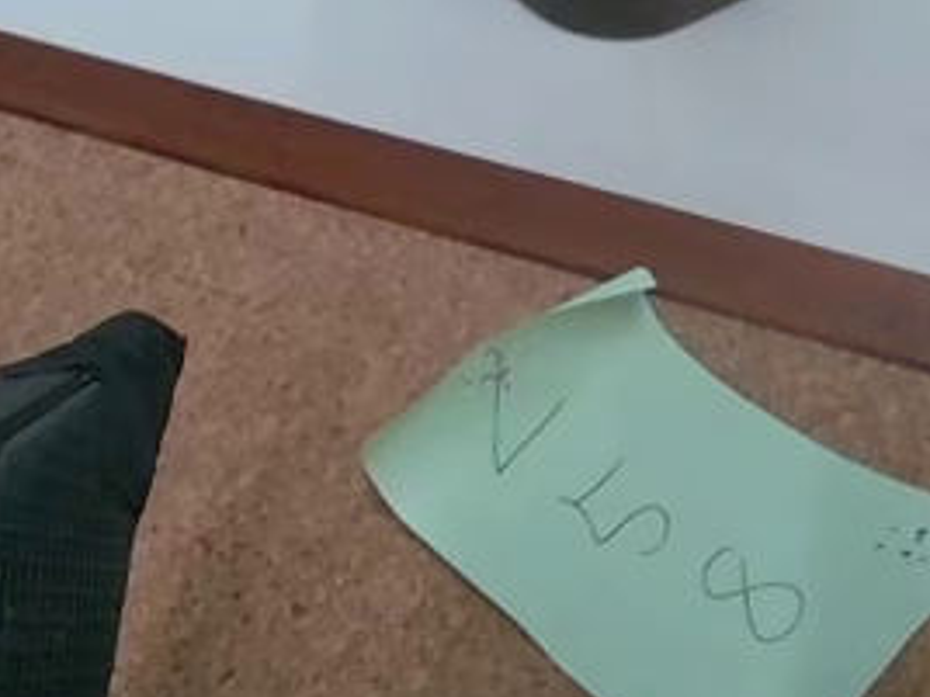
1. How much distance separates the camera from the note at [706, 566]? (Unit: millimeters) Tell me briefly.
The z-distance from the camera to the note at [706, 566] is 179 millimeters.
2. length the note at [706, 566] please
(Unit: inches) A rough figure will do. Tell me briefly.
A ruler laid along the note at [706, 566] would read about 3 inches.
